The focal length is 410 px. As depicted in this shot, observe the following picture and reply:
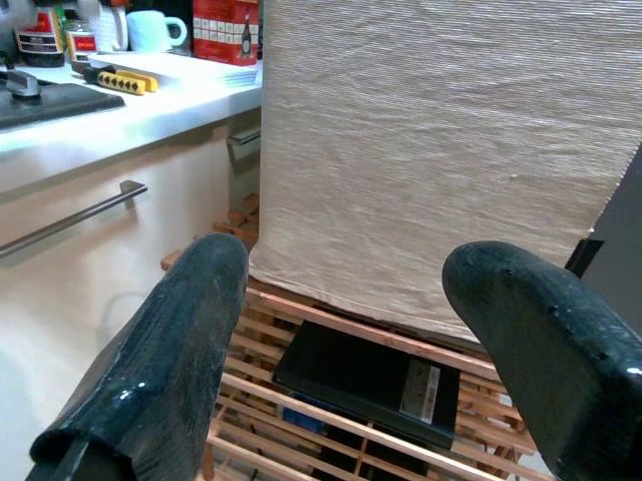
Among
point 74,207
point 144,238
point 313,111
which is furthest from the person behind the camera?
point 144,238

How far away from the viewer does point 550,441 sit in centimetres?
6.9

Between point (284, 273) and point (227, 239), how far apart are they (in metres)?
0.364

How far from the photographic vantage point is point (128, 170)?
512 millimetres

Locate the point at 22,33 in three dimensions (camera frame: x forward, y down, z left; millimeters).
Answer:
(661, -327, 485)

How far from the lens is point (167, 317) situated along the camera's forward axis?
6.4 centimetres

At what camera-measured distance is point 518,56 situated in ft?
0.942

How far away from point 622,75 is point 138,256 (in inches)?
22.53

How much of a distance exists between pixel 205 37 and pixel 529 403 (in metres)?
1.008

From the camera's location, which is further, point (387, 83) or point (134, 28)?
point (134, 28)

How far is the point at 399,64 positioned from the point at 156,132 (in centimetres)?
34.4

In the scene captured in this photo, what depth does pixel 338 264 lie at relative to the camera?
16.66 inches

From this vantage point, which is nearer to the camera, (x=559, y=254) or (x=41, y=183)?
(x=559, y=254)

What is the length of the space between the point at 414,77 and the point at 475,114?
0.056 meters

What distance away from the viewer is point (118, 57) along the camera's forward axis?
0.739 meters

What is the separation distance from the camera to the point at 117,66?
2.101ft

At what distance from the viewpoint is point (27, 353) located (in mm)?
462

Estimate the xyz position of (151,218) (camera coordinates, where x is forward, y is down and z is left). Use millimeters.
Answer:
(576, -21, 240)

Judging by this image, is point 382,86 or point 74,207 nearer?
point 382,86

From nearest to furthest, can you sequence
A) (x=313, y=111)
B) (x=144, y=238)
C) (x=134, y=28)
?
(x=313, y=111) → (x=144, y=238) → (x=134, y=28)

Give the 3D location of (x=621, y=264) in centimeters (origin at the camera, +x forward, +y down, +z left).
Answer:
(32.5, 2.5, -24.6)

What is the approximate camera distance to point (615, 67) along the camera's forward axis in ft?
0.886

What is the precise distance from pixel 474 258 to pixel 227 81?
670 mm
